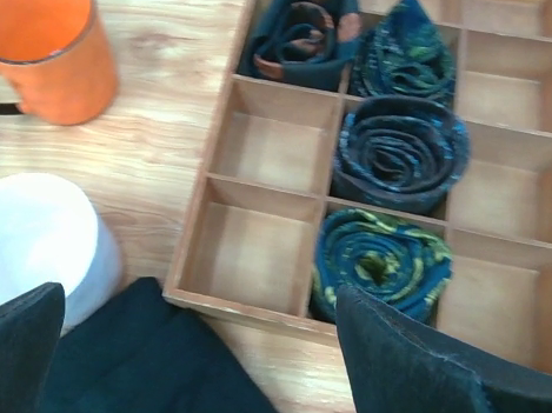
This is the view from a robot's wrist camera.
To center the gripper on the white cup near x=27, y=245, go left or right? Left.
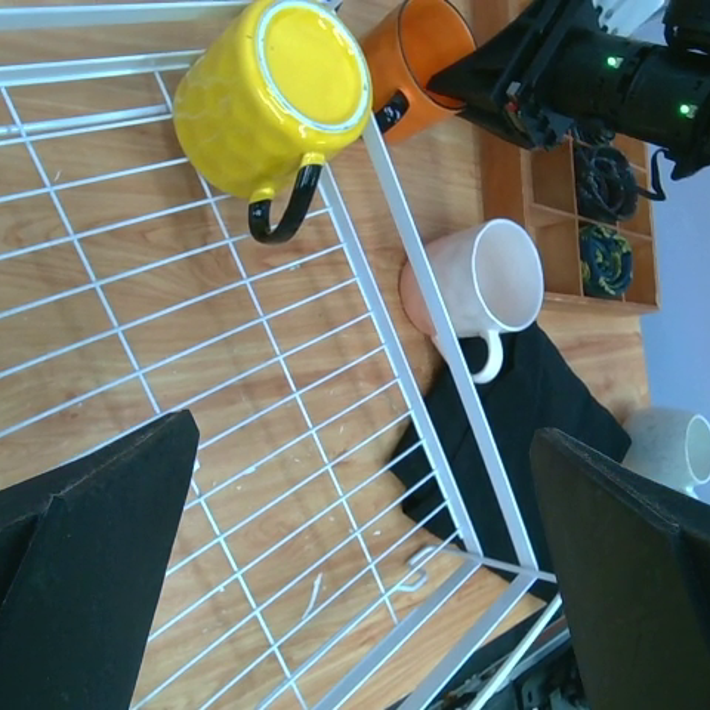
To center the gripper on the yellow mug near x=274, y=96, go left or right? Left.
